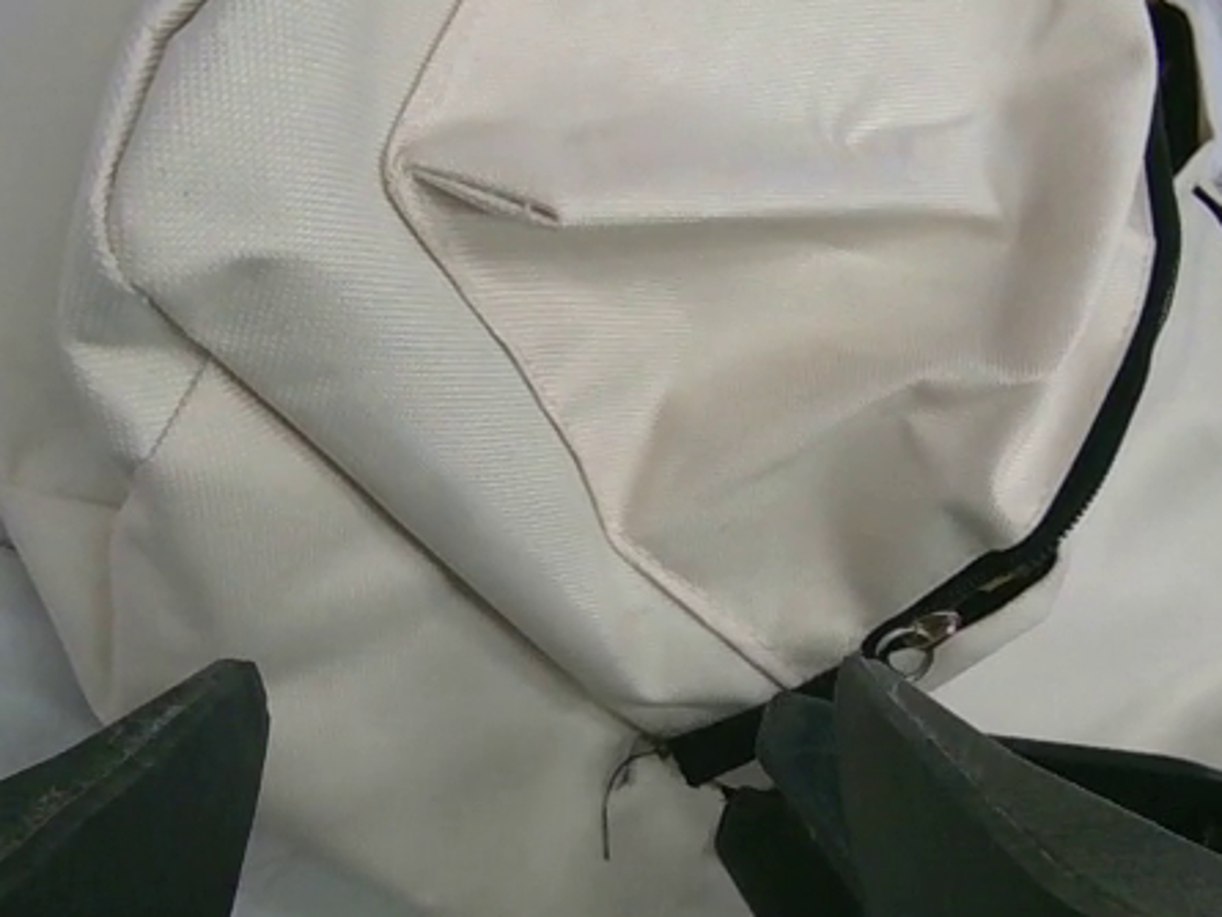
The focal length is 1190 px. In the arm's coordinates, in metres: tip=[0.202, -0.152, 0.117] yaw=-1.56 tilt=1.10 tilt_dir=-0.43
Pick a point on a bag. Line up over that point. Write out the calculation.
Bag: pixel (589, 306)
Going straight down, the gripper lands at: (327, 665)
Gap right in the picture ≈ 0.032 m
Gap up in the picture ≈ 0.059 m
Picture right, in the arm's axes = (cos(yaw), sin(yaw)) = (cos(-1.56), sin(-1.56)) = (0.011, -1.000)
Picture up, in the arm's axes = (-sin(yaw), cos(yaw)) = (1.000, 0.011)
Move = gap right × picture right + gap up × picture up = 0.032 × (0.011, -1.000) + 0.059 × (1.000, 0.011) = (0.059, -0.031) m
New position = tip + move = (0.202, -0.152) + (0.059, -0.031) = (0.261, -0.183) m
Distance to move = √(0.059² + (-0.031)²) = 0.067 m
Lined up before the move (within 0.02 m)? 0.067 ≥ 0.02, so no
